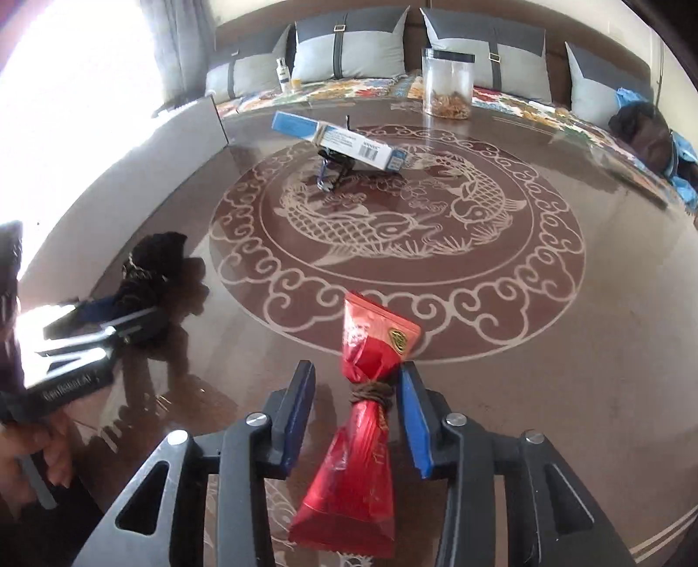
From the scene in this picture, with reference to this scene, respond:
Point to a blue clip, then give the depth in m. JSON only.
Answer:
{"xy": [332, 170], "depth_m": 0.254}

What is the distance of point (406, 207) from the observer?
0.677 feet

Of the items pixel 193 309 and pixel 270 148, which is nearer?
pixel 193 309

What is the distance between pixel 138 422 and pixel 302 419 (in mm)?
139

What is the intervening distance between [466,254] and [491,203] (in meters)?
0.074

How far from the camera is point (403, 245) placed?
0.183 meters

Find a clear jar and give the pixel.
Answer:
(447, 87)

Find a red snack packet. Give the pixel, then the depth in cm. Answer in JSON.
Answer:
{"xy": [371, 349], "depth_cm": 11.3}

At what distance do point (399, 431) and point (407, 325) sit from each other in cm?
5.2

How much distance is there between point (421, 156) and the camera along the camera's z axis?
0.257 meters

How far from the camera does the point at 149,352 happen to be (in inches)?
6.15

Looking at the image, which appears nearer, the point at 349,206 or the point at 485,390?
the point at 485,390

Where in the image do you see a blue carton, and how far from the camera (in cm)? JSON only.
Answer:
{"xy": [336, 140], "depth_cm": 21.3}

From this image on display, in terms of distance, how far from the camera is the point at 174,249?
0.593 feet

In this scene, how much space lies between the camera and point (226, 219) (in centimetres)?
23.0

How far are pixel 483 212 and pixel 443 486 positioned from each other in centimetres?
19.9

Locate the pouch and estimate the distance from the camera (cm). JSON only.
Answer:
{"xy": [148, 266], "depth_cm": 15.9}

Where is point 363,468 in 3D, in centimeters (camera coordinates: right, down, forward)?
(0.4, 6.0, 8.2)

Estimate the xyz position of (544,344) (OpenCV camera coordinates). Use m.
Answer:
(0.113, 0.027, 0.129)

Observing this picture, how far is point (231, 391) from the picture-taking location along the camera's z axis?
136mm

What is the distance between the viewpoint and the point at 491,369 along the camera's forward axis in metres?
0.127

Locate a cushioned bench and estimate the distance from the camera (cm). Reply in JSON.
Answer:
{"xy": [349, 89], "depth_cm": 75.1}

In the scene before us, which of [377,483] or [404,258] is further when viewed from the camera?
[404,258]
